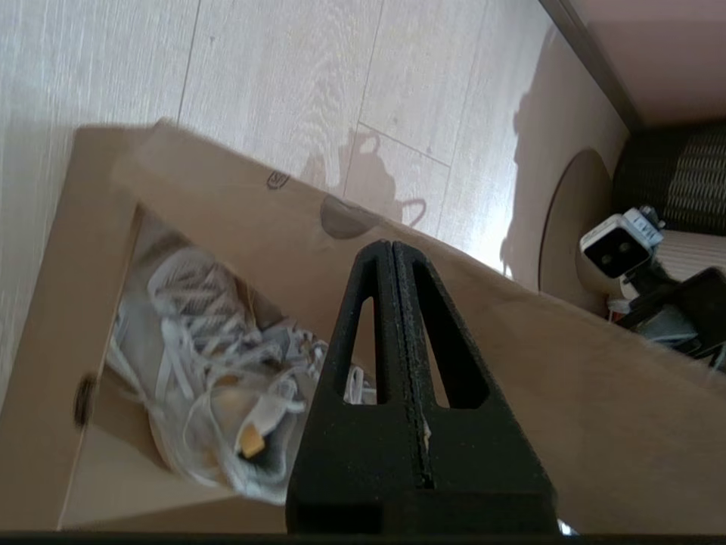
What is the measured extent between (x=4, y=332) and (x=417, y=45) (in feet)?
1.823

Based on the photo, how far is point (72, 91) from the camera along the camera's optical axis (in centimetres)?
34.6

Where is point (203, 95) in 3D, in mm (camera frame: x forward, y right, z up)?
(426, -141, 155)

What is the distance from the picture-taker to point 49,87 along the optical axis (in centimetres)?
33.5

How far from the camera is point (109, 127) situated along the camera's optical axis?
333mm

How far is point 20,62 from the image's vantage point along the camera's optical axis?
1.049ft

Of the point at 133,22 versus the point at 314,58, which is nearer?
the point at 133,22

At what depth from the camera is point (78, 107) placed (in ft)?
1.146

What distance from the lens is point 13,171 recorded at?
326mm

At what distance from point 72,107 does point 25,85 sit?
0.099ft

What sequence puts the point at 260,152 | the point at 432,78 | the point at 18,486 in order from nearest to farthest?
the point at 18,486 < the point at 260,152 < the point at 432,78

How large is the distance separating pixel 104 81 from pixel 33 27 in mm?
53

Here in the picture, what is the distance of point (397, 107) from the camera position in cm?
63.7

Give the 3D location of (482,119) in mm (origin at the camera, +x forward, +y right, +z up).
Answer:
(779, 186, 239)

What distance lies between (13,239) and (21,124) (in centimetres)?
7.9

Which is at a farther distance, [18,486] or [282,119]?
[282,119]

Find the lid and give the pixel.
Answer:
(621, 393)

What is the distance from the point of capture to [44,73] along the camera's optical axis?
0.332 meters
